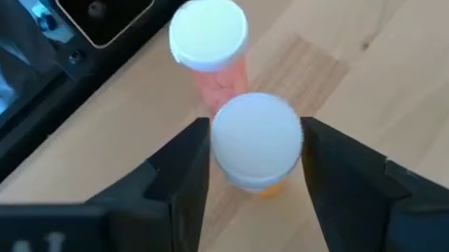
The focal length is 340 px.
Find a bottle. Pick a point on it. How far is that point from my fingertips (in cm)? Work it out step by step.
Where the fingertips would meet: pixel (257, 135), depth ≈ 10.9 cm
Bottle: pixel (209, 29), depth ≈ 11.1 cm
Forward = object depth - fingertip depth = 11.1 - 10.9 = 0.2 cm
Right of the fingertips ≈ -1.6 cm
Down from the fingertips ≈ -3.5 cm
Straight-line distance = √(forward² + right² + down²) = √(0.2² + (-1.6)² + (-3.5)²) = 3.9 cm
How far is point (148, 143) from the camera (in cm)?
16.0
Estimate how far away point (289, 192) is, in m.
0.143
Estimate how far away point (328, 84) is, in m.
0.163
